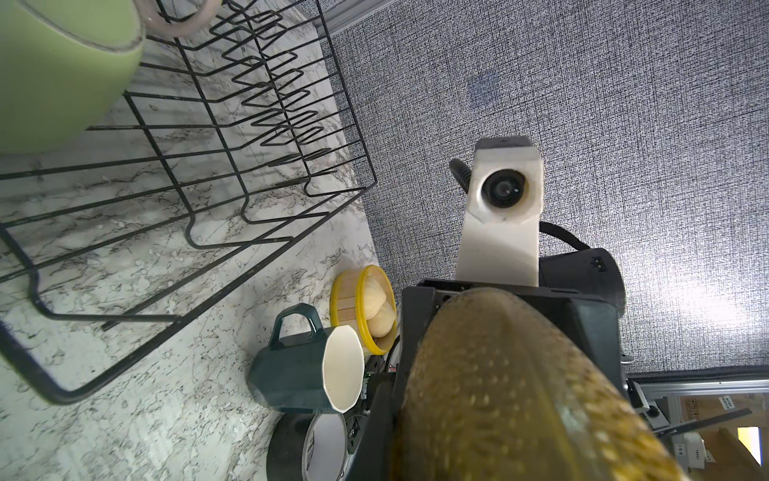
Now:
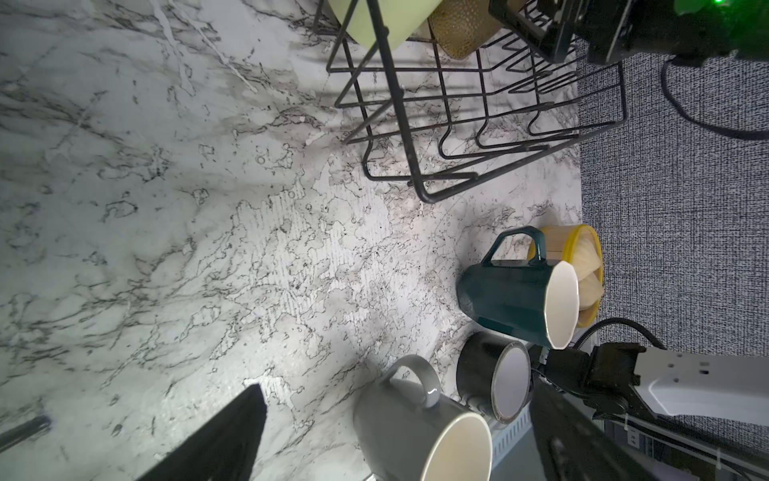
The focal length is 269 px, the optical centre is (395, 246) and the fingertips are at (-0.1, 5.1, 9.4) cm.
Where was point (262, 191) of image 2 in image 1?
out of view
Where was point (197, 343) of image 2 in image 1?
out of view
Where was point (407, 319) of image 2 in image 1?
[173, 463]
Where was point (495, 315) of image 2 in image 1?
[285, 401]
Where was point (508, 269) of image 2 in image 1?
[288, 351]
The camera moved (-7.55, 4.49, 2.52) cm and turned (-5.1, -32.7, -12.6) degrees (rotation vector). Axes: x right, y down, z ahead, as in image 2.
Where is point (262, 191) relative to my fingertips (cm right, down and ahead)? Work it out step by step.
Match in image 1: out of view, so can't triangulate
Depth ≈ 20.0 cm
Right of the camera ≈ -10.0 cm
Down from the camera ≈ -3.8 cm
From the fingertips = (right, down, depth) - fingertips = (-10.0, -3.8, 20.0) - (-0.1, 5.1, 9.4) = (-9.9, -8.9, 10.6) cm
Between the fingers? no
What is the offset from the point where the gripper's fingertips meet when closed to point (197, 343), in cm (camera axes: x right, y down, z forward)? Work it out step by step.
Match in image 1: out of view, so can't triangulate
Depth ≈ 17.6 cm
Right of the camera ≈ -13.0 cm
Down from the camera ≈ 5.9 cm
From the fingertips = (right, down, depth) - fingertips = (-13.0, 5.9, 17.6) - (-0.1, 5.1, 9.4) = (-12.9, 0.8, 8.2) cm
Between the fingers? no
